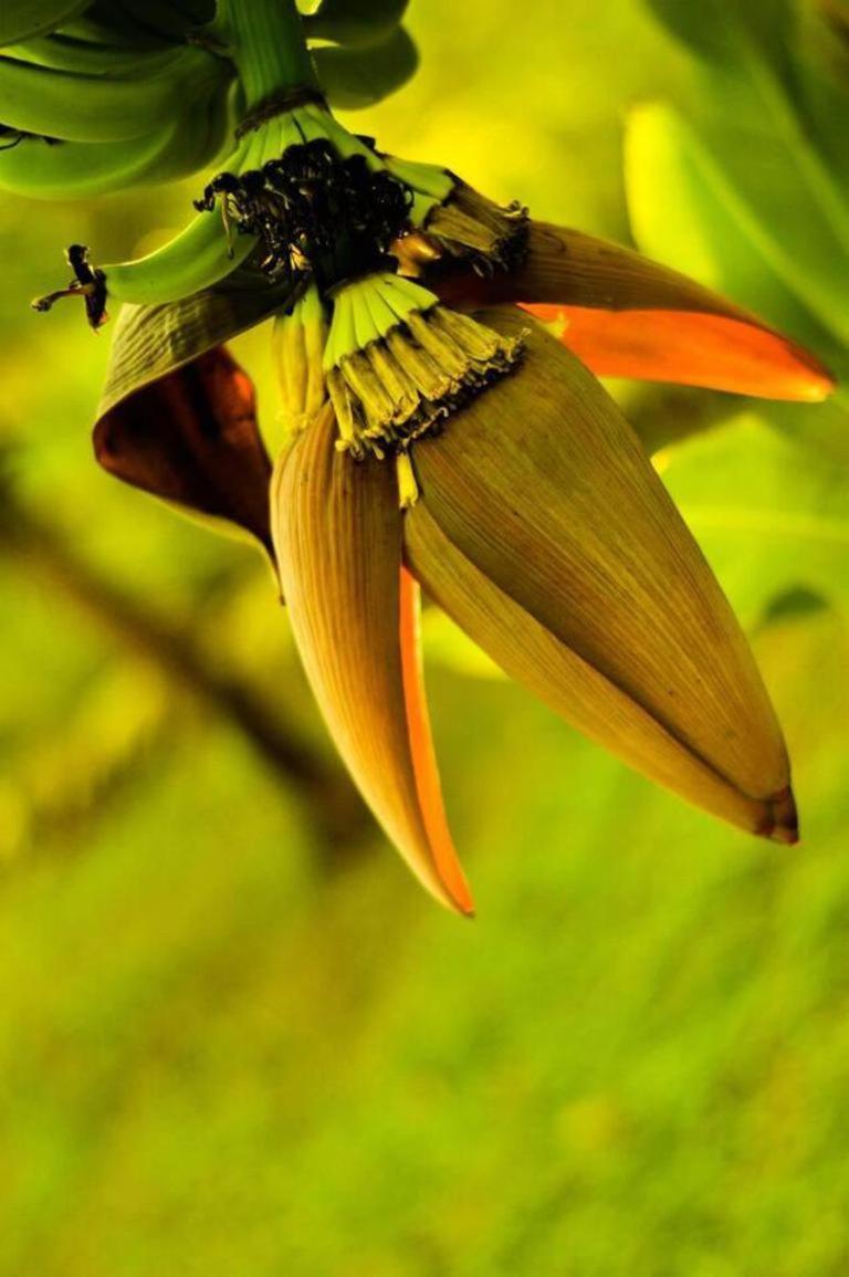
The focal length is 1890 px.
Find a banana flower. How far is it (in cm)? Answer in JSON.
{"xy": [478, 501], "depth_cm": 76.8}
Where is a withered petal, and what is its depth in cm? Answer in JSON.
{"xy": [601, 553], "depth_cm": 75.3}
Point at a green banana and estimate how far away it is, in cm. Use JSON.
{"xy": [179, 264], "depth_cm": 83.9}
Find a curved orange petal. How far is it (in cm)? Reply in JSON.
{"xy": [364, 642], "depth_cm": 79.9}
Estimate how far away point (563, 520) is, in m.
0.758
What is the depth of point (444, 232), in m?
0.831
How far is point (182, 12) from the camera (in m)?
0.907
